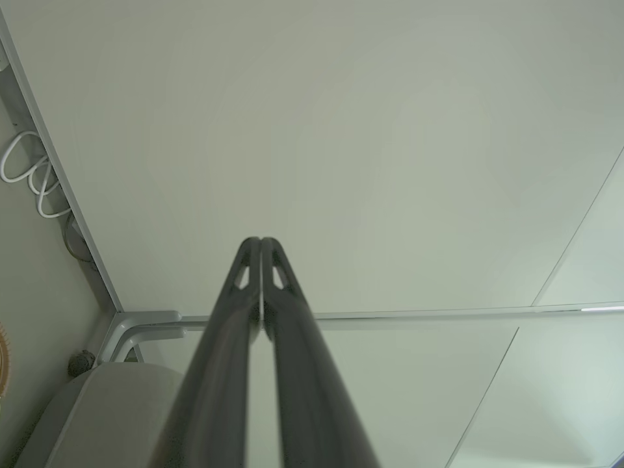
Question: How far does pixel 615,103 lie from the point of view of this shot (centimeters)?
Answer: about 64.7 centimeters

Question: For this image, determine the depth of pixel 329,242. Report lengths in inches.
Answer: about 30.4 inches

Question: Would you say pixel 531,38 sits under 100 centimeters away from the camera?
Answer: yes

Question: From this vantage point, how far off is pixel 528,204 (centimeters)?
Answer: about 76.7 centimeters

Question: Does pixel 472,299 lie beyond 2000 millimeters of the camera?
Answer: no

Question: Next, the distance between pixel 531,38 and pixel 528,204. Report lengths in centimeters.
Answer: about 35.3 centimeters

